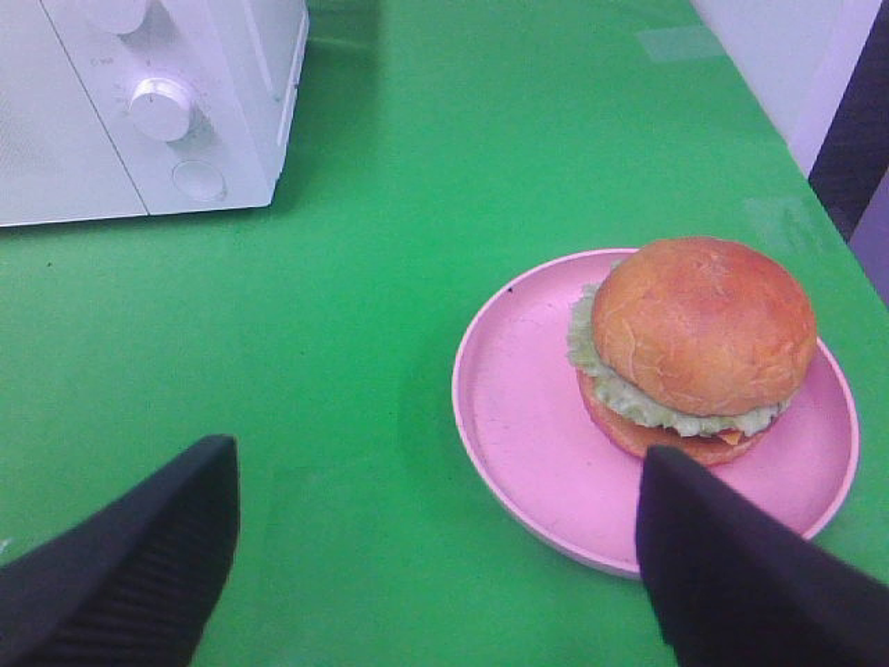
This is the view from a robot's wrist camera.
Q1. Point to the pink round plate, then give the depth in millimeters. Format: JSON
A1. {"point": [529, 431], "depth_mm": 387}

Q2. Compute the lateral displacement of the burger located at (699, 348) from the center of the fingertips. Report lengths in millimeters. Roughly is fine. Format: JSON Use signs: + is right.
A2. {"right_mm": 116}

